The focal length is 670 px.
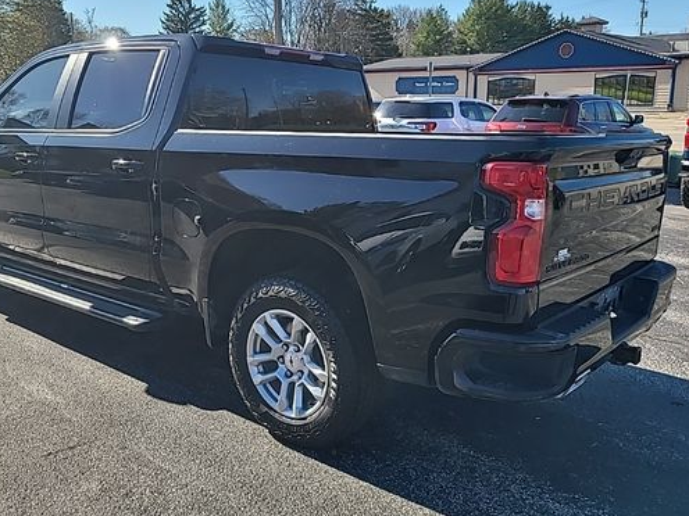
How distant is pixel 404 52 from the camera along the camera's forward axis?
7377 centimetres

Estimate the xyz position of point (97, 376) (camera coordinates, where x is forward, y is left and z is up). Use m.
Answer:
(4.01, 1.49, -0.72)

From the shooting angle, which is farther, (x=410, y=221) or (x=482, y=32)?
(x=482, y=32)

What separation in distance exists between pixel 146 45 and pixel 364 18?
66565 millimetres

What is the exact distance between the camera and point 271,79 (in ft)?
13.6

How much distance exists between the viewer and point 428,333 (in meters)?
2.74

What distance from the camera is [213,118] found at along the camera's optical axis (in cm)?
376

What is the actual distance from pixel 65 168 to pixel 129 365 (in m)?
1.29

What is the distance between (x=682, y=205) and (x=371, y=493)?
9711 mm

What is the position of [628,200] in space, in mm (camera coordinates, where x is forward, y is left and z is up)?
(3221, -1339, 273)

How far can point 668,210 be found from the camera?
10479mm

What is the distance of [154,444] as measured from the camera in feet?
10.6

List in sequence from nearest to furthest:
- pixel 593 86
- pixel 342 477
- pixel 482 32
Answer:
pixel 342 477, pixel 593 86, pixel 482 32

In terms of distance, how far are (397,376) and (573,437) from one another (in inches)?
44.8

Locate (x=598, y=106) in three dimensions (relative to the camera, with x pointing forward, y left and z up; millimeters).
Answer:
(15890, -5915, 3558)

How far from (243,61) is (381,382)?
2.06m

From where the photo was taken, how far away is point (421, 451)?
129 inches

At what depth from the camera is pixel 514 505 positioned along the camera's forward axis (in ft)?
9.28

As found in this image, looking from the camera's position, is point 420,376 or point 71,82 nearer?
point 420,376

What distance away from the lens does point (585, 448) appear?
130 inches

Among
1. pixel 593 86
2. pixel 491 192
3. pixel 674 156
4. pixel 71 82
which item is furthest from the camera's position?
pixel 593 86

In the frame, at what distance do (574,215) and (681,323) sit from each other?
2.97m
